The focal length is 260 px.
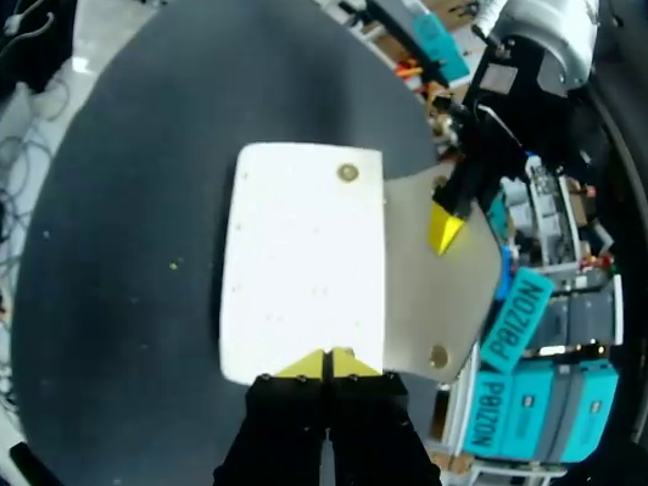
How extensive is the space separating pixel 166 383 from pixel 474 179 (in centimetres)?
30.1

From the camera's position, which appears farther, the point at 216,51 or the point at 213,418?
the point at 216,51

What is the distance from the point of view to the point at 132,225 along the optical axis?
0.177 meters

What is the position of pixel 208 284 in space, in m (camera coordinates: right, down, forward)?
(-0.105, 0.037, 0.217)

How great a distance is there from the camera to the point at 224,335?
18.2cm

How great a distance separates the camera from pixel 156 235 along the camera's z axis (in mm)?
191

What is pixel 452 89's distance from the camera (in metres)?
2.700

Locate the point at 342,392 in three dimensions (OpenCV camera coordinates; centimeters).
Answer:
(0.6, 4.8, 7.3)

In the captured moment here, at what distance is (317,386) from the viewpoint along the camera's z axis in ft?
0.259

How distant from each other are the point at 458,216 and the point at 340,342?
0.131m

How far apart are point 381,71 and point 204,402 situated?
0.737 m

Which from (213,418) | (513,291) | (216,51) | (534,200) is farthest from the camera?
(534,200)

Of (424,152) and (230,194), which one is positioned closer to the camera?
(230,194)

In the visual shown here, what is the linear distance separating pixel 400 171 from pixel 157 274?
45.4cm

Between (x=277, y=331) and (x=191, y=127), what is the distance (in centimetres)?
21.6

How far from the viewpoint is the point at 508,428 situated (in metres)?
0.565

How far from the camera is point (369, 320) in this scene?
0.619 ft

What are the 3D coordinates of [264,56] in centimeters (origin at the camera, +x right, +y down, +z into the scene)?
(-8.7, -27.5, 30.1)

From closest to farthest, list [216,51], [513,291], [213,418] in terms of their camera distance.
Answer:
1. [213,418]
2. [216,51]
3. [513,291]

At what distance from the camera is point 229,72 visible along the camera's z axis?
260 mm

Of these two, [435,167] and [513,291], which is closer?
[435,167]

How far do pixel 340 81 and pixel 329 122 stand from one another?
0.125 m

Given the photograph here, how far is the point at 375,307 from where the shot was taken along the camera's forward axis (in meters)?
0.192
